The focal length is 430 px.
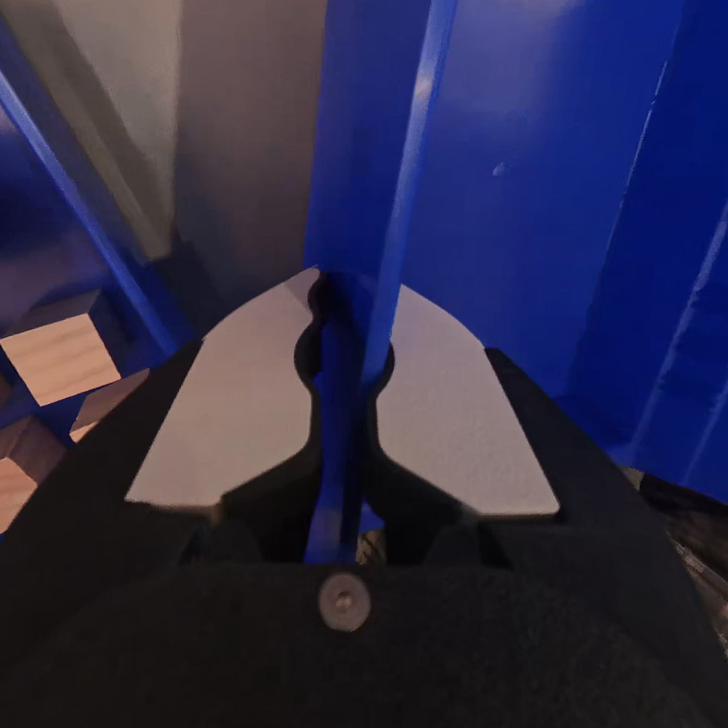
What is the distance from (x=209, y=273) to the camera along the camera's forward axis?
24.7 cm

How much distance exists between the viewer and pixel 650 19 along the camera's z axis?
7.35 inches

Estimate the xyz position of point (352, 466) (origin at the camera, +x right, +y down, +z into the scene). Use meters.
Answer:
(-0.003, 0.024, 0.113)

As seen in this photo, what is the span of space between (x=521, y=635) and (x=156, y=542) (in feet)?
0.15

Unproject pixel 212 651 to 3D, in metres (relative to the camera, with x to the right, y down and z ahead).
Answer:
(-0.016, 0.029, 0.049)

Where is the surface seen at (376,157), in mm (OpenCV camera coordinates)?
(3, -45, 87)

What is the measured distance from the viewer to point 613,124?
207mm

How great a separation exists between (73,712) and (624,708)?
0.05 meters

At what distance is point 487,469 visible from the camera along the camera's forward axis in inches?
2.85

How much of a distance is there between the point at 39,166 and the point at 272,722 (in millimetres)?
249

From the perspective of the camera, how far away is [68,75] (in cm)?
18.0

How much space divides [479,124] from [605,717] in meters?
0.20

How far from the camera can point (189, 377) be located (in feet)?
0.28

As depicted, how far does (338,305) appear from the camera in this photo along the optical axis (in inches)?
4.53

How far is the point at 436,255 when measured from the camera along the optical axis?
0.20m

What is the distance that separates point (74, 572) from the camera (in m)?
0.06

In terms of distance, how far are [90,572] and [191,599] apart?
16 millimetres
